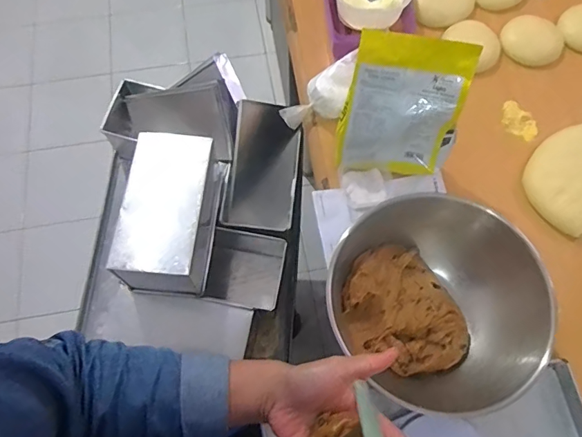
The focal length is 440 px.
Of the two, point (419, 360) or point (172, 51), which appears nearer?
point (419, 360)

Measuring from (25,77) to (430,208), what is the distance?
5.736 feet

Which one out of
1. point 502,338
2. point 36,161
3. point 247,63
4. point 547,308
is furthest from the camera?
point 247,63

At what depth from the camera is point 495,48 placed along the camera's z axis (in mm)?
801

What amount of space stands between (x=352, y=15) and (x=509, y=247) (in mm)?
476

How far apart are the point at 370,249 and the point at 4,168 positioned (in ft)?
4.848

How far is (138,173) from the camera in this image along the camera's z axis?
72.0 centimetres

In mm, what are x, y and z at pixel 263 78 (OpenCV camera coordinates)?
(-109, -559, 1769)

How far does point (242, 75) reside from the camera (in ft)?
5.828

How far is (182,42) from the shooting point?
5.943 feet

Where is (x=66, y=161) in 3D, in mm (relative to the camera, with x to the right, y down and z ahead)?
(-814, -206, 1602)

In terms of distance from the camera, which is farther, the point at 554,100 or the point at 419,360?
the point at 554,100

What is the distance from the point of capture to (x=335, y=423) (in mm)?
361

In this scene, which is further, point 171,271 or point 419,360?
point 171,271

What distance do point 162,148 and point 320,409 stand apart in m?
0.515

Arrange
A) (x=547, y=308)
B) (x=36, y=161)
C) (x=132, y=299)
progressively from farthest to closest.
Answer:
1. (x=36, y=161)
2. (x=132, y=299)
3. (x=547, y=308)

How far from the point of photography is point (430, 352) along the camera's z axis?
0.569 metres

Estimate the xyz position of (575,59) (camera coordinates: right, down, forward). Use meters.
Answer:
(0.509, -0.285, 0.793)

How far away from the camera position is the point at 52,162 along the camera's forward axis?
1591 millimetres

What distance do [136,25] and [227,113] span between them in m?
1.282

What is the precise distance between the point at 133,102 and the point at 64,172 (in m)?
0.838

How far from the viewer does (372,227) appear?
599 mm

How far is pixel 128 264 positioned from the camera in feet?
2.154
